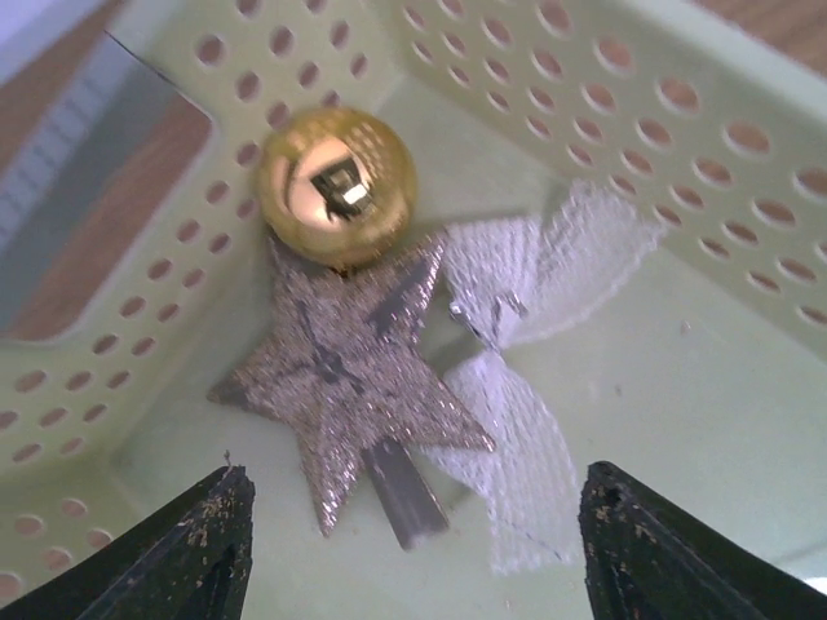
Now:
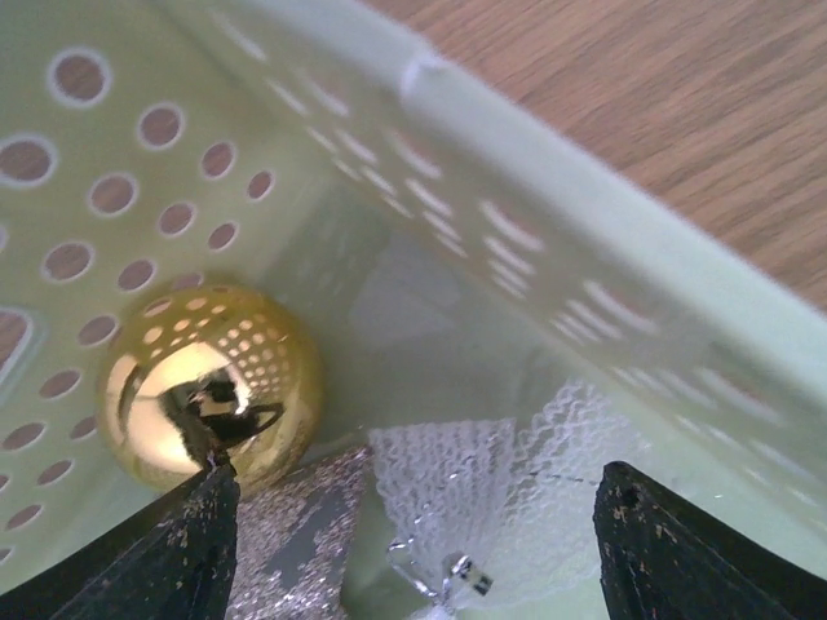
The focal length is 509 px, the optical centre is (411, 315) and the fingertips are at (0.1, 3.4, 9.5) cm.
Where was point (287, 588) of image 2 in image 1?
[383, 334]
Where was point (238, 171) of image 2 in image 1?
[348, 49]
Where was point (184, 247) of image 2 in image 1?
[308, 101]
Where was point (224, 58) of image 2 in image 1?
out of view
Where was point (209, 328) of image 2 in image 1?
[341, 131]
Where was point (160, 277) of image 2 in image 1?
[292, 120]
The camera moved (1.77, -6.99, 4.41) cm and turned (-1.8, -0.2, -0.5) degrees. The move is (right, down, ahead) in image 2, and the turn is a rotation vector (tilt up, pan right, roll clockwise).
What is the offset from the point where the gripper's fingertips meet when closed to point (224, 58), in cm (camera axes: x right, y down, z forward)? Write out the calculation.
Match in image 1: out of view, so can't triangulate
Depth by eye ≈ 8.3 cm
Right of the camera = (x - centre x) · depth / focal length = (224 - 411) · 8.3 / 509 = -3.0 cm
Down from the camera = (y - centre y) · depth / focal length = (58 - 315) · 8.3 / 509 = -4.2 cm
From the fingertips = (right, down, depth) - fingertips = (-3.0, -4.2, 8.3) - (0.1, 3.4, 9.5) = (-3.1, -7.6, -1.2) cm
Between the fingers? no
